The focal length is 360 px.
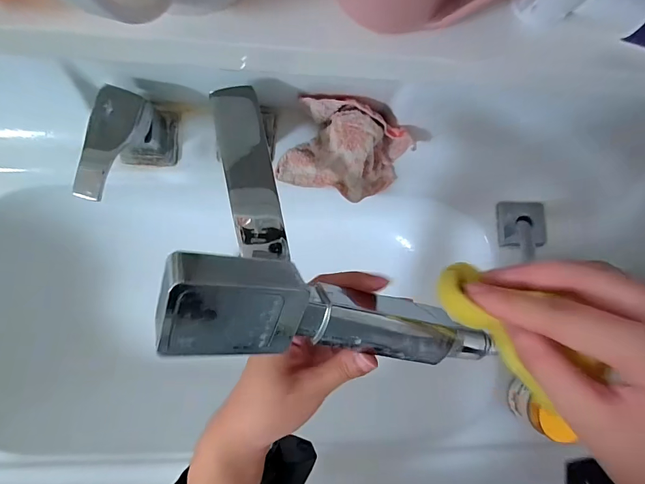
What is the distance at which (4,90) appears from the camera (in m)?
0.451

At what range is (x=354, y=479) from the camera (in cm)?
42.2

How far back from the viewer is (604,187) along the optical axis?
0.432m

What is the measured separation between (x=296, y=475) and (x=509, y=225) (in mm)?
364

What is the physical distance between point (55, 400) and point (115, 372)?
81 millimetres

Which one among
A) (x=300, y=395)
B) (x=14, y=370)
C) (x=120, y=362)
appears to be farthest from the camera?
(x=120, y=362)

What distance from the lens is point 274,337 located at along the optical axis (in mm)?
182

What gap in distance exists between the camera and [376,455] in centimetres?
42.8

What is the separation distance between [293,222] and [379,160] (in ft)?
0.480

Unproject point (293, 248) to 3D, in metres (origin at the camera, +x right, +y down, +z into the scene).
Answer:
(-0.041, 0.008, 0.504)

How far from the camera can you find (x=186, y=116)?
0.423 meters

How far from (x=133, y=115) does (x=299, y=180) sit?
18.2 centimetres

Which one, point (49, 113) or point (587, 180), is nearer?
point (587, 180)

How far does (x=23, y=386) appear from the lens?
1.492 feet

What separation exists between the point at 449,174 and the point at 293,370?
0.342 metres

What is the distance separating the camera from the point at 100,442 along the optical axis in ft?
1.701

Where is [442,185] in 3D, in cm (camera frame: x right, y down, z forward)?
(15.5, -7.3, 46.7)

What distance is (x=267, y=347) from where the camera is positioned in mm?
183

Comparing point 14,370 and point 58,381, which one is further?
point 58,381

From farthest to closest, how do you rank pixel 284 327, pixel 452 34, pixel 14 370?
pixel 14 370 > pixel 452 34 > pixel 284 327

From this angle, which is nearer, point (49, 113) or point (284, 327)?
point (284, 327)

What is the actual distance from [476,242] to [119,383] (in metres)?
0.560

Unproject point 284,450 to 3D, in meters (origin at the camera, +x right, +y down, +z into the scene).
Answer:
(-0.029, 0.159, 0.278)
